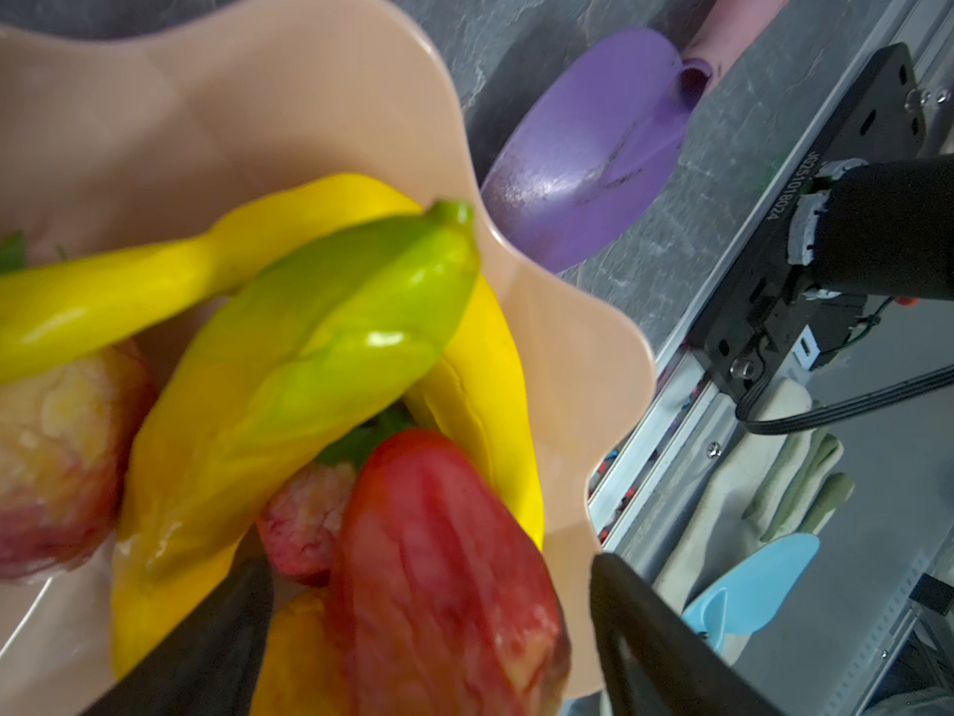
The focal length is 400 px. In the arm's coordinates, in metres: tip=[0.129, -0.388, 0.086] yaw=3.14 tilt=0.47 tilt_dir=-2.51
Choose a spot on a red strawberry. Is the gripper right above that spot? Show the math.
Red strawberry: pixel (439, 494)
Where the gripper would land: (419, 580)
Offset right in the image ≈ 0.002 m
Offset up in the image ≈ 0.024 m
Image right, in the arm's axes = (cos(yaw), sin(yaw)) = (cos(3.14), sin(3.14)) = (-1.000, 0.002)
Image up, in the arm's axes = (-sin(yaw), cos(yaw)) = (-0.002, -1.000)
Move = offset right × image right + offset up × image up = 0.002 × (-1.000, 0.002) + 0.024 × (-0.002, -1.000) = (-0.002, -0.024) m
Target = tip + move = (0.129, -0.388) + (-0.002, -0.024) = (0.127, -0.412) m
Length of the move = √((-0.002)² + (-0.024)²) = 0.024 m
Lined up (within 0.02 m)? 0.024 ≥ 0.02, so no
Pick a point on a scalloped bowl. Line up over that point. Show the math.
Scalloped bowl: pixel (153, 125)
Where the gripper would land: (419, 580)
Offset right in the image ≈ -0.047 m
Offset up in the image ≈ 0.093 m
Image right, in the arm's axes = (cos(yaw), sin(yaw)) = (cos(3.14), sin(3.14)) = (-1.000, 0.002)
Image up, in the arm's axes = (-sin(yaw), cos(yaw)) = (-0.002, -1.000)
Move = offset right × image right + offset up × image up = -0.047 × (-1.000, 0.002) + 0.093 × (-0.002, -1.000) = (0.047, -0.093) m
Target = tip + move = (0.129, -0.388) + (0.047, -0.093) = (0.176, -0.481) m
Length of the move = √(0.047² + (-0.093)²) = 0.104 m
Lined up before moving (within 0.02 m)? 0.104 ≥ 0.02, so no
